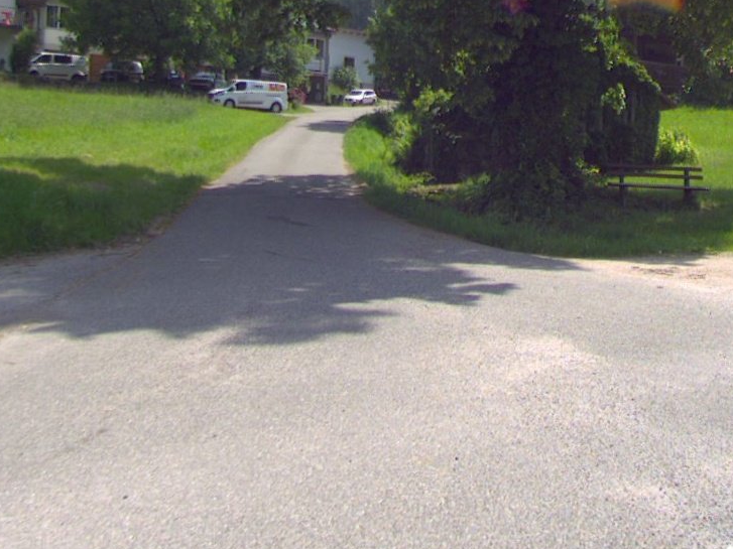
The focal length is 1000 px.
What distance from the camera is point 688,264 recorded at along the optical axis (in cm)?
1227

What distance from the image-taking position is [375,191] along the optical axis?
20.8 meters

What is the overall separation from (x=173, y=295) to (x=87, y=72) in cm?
6764

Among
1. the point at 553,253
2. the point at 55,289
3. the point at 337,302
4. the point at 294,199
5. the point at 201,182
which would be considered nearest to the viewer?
the point at 337,302

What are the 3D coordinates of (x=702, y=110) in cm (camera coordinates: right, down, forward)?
(1601, -749, 4634)

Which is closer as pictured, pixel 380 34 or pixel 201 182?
pixel 201 182

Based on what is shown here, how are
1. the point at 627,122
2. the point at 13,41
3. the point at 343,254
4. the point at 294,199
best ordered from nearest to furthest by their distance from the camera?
the point at 343,254 < the point at 294,199 < the point at 627,122 < the point at 13,41

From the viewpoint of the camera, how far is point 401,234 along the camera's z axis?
1453 cm

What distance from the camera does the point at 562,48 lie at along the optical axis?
2030 cm

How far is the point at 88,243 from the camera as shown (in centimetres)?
1296

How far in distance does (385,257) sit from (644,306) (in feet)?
12.4

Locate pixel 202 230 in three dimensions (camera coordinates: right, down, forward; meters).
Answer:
(-2.34, -0.63, 14.58)

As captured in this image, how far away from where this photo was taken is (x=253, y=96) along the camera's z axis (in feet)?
209

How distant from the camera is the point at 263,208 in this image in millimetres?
17808

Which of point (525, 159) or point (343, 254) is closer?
point (343, 254)

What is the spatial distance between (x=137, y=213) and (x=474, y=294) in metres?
7.69

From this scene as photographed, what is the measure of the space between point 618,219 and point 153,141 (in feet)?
59.1

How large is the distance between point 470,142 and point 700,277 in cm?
1969

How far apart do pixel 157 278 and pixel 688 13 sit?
1260 cm

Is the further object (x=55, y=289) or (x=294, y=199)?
(x=294, y=199)

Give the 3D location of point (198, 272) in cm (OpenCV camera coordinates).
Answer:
(-178, -3, 1083)

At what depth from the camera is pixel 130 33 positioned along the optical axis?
62.6 meters

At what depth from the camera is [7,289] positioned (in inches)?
386
